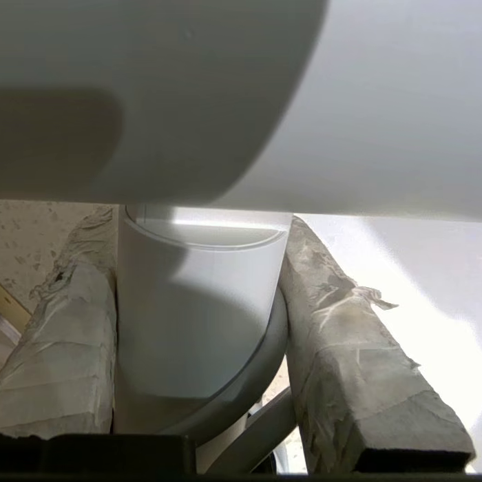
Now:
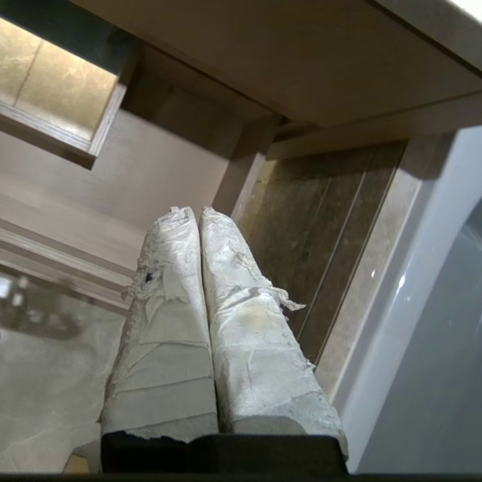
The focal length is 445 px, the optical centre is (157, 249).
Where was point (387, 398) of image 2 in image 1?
out of view
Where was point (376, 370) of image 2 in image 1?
out of view
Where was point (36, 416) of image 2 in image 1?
out of view
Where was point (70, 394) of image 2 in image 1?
out of view
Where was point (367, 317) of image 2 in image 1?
out of view
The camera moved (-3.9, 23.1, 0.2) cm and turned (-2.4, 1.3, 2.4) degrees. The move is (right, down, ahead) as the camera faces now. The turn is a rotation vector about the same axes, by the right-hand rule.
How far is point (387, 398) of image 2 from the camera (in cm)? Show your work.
In image 1: out of view, so can't triangulate
Estimated depth ≈ 62.5 cm
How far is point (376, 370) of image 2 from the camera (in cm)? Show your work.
In image 1: out of view, so can't triangulate
Estimated depth ≈ 61.7 cm
